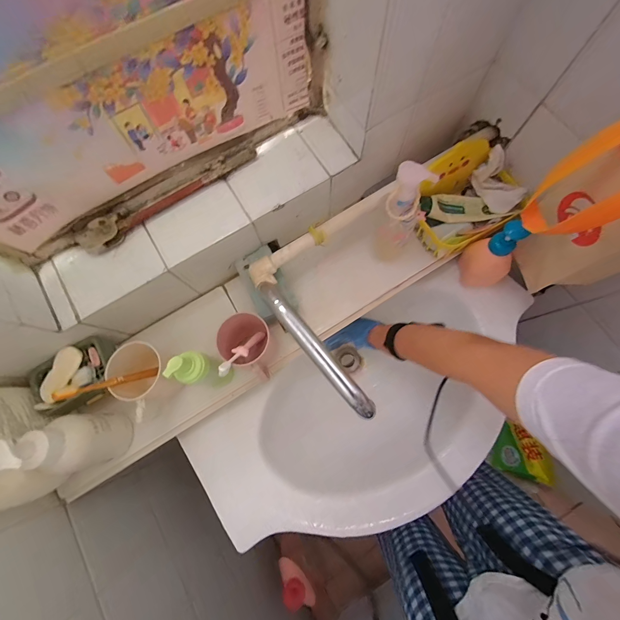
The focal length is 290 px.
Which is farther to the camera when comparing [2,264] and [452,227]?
[452,227]

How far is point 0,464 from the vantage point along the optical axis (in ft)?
1.07

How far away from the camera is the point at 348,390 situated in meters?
0.26

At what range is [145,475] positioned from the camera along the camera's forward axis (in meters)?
0.70

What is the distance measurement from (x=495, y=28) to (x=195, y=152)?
487 mm

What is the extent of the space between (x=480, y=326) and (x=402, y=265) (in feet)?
0.65

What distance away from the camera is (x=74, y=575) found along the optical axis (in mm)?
463

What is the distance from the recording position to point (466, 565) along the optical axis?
0.54m

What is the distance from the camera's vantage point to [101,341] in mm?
496

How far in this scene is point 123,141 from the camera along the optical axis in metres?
0.39

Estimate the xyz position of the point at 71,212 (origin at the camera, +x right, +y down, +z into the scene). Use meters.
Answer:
(-0.344, -0.141, 0.426)

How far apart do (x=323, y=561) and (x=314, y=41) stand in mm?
1428

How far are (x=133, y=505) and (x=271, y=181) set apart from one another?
72.1 centimetres

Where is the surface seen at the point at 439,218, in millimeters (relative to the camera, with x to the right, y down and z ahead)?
(237, -168, 539)

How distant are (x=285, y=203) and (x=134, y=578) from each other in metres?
0.73

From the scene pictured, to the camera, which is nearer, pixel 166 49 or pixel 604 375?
pixel 604 375

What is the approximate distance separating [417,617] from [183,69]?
0.88 meters

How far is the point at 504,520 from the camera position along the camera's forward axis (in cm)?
51.8

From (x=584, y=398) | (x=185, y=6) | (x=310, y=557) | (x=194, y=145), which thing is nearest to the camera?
(x=584, y=398)

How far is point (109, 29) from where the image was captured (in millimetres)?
297

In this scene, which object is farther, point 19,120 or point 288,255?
point 288,255

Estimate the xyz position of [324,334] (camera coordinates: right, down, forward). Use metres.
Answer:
(0.027, 0.048, 0.572)

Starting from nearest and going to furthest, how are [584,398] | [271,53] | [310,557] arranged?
[584,398] → [271,53] → [310,557]
